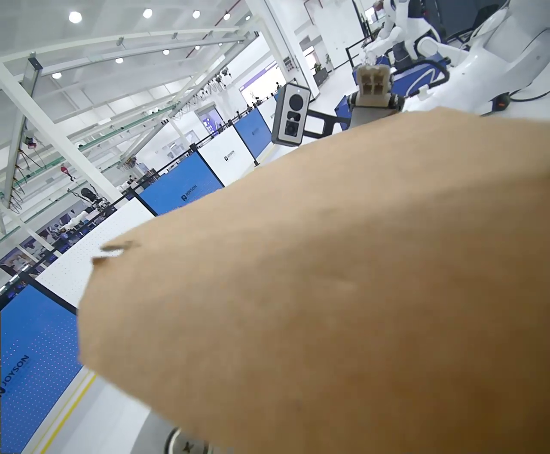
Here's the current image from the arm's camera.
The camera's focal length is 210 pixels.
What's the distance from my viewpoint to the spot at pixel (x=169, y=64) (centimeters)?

Around 580.9cm

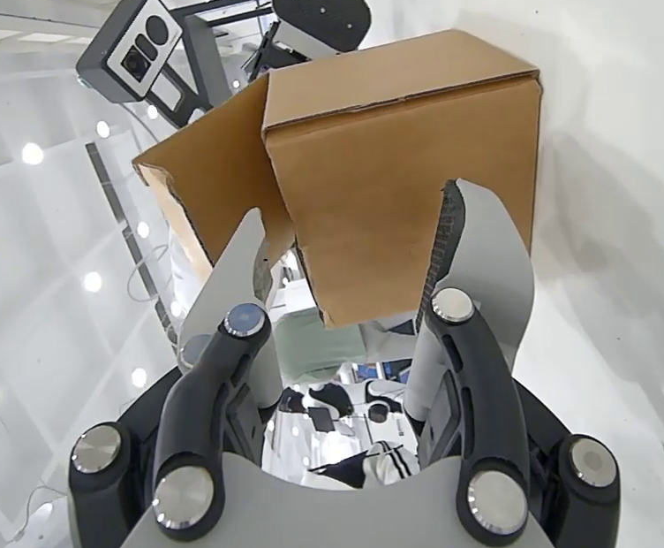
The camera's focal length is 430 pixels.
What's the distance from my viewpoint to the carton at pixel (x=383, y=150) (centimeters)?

Around 12.1cm

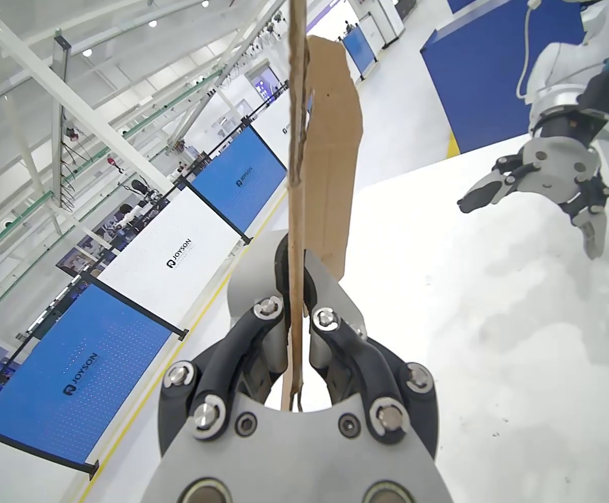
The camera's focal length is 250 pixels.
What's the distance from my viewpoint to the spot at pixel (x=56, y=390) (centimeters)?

Around 184.3cm

